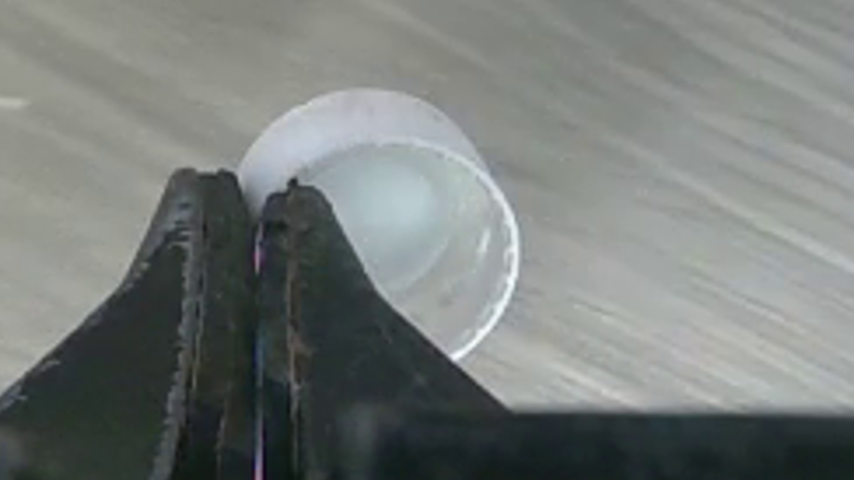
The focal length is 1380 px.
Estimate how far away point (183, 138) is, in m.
0.212
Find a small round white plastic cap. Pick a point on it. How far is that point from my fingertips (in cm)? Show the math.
Where the fingertips would meet: at (252, 225), depth ≈ 14.9 cm
Small round white plastic cap: at (432, 225), depth ≈ 15.4 cm
Ahead = object depth - fingertip depth = 15.4 - 14.9 = 0.5 cm
Right of the fingertips ≈ 2.0 cm
Down from the fingertips ≈ 0.1 cm
Total distance = √(ahead² + right² + down²) = √(0.5² + 2.0² + 0.1²) = 2.1 cm
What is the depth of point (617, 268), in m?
0.214
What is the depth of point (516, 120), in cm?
21.0
